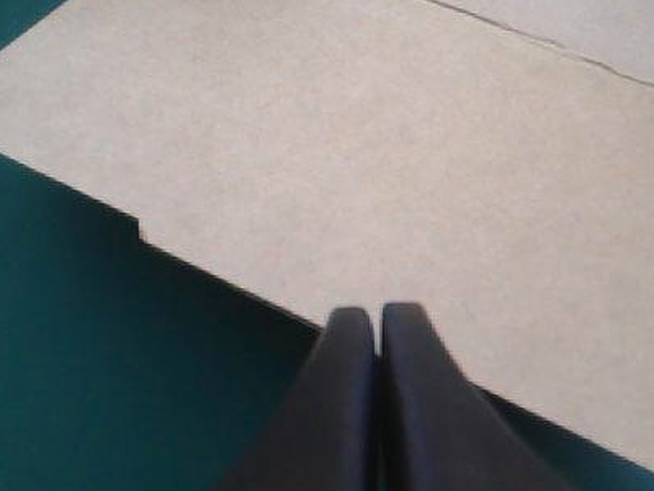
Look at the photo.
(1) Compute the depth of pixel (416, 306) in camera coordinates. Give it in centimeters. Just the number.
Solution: 11.6
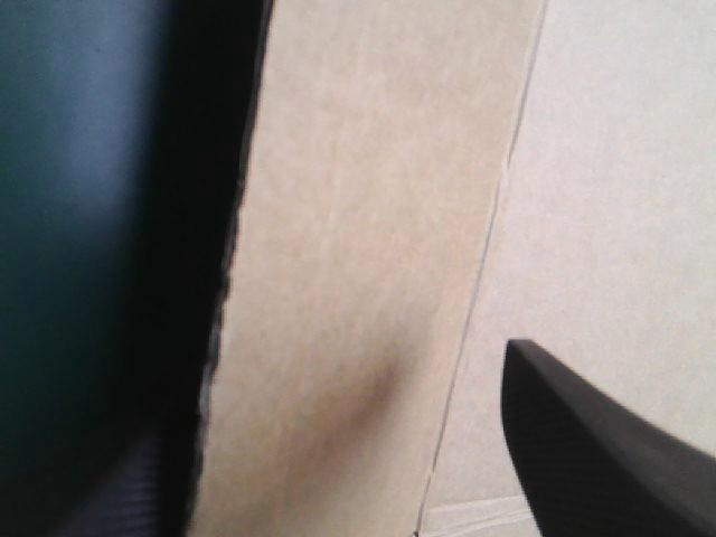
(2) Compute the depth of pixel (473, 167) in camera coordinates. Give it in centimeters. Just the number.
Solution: 13.3
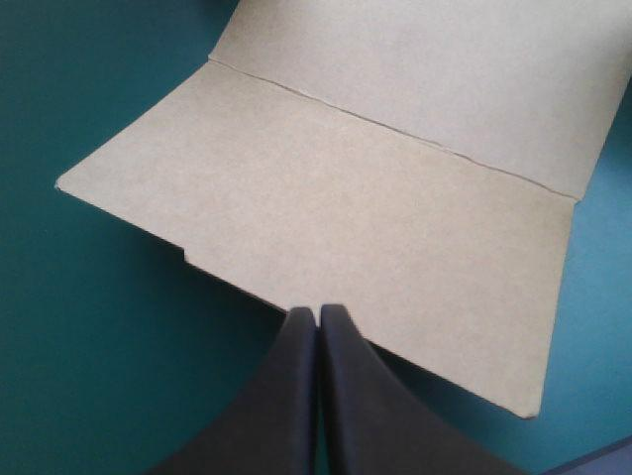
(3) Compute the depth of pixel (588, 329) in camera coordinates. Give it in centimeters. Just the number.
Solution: 18.3
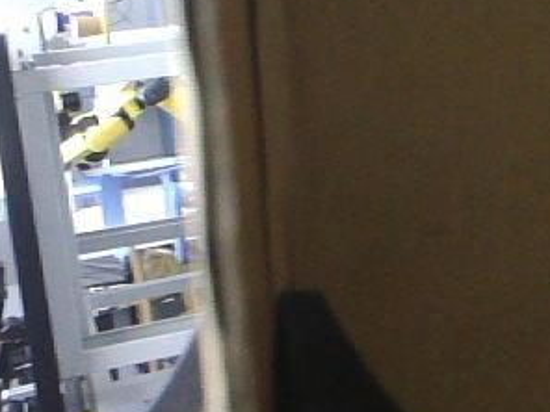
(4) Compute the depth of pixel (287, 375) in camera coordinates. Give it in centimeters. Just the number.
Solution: 9.9
